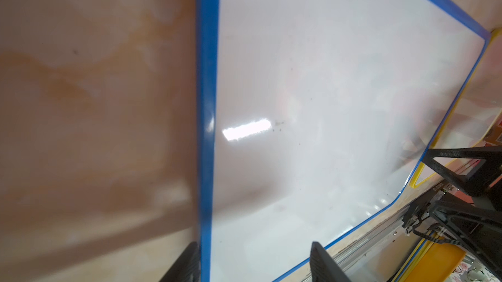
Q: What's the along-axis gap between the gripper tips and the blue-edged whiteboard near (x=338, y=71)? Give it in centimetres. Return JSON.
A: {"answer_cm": 4.0}
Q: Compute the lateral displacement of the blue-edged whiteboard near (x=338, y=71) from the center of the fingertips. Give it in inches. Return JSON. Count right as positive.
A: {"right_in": 1.7}
